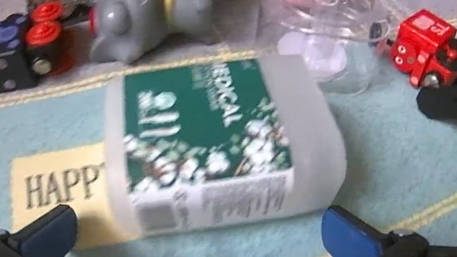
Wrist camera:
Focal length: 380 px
(1) Which side of the frame should the arm head for if it wants to touch the grey toy at column 137, row 9: right or left?
Solution: left
(2) Would the grey toy at column 137, row 9 need a longer hook than the white bottle at column 216, row 143 to pull it in to the camera?
Solution: yes
(3) From the camera's view, which side of the grey toy at column 137, row 9 should I push, right or left, to slide it toward the white bottle at column 216, row 143?
Solution: left
